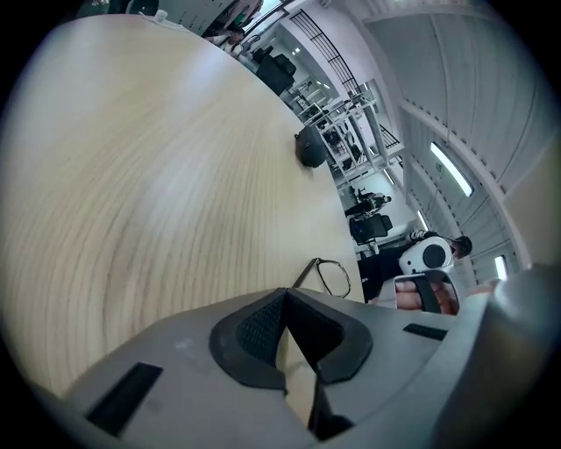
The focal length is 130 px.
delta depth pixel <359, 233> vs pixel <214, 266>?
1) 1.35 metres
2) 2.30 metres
2
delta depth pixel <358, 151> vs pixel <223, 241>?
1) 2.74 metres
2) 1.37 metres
1
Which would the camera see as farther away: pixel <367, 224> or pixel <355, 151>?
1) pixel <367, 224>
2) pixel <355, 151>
2
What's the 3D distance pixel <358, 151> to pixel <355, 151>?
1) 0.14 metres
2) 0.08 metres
2
